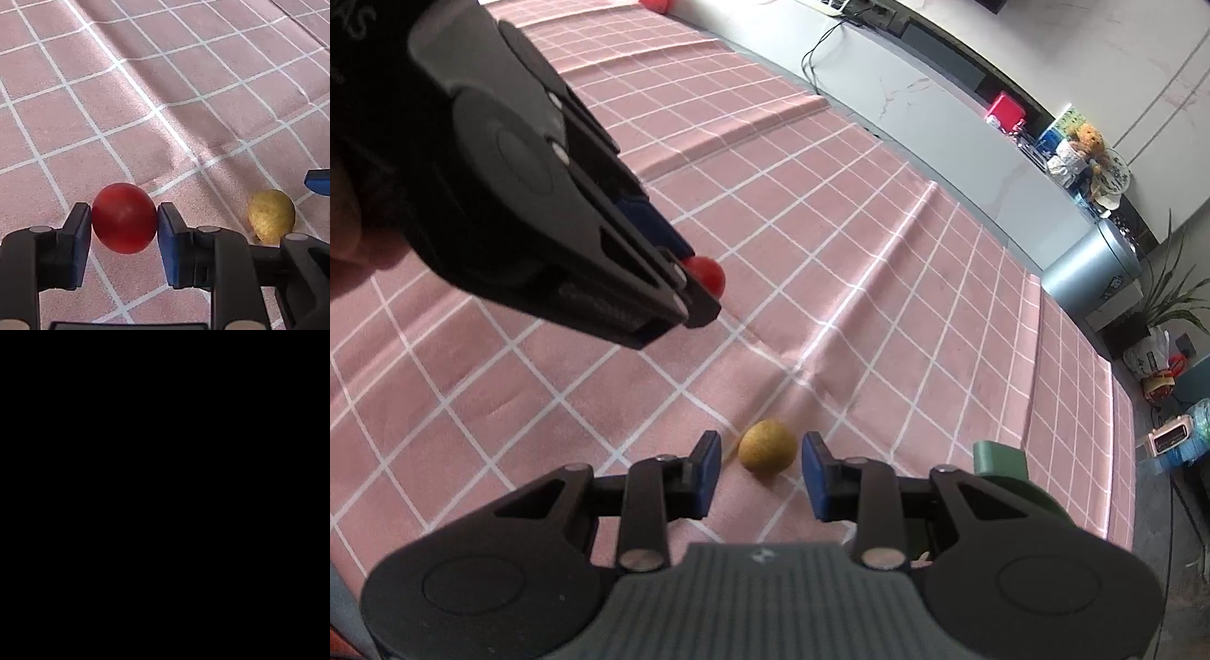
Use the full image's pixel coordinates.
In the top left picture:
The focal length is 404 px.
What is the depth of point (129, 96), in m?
0.257
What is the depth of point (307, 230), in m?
0.207
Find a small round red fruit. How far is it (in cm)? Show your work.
Location: (124, 218)
Edges: (124, 182), (124, 254)
Apparent span = 254 - 182 = 72 px
Real span ≈ 2.9 cm
Distance from the camera = focal length × real span / apparent span = 404 × 2.9 / 72 = 16.3 cm
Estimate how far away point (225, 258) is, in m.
0.090
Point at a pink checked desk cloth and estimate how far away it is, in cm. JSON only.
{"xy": [19, 59], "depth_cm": 26.8}
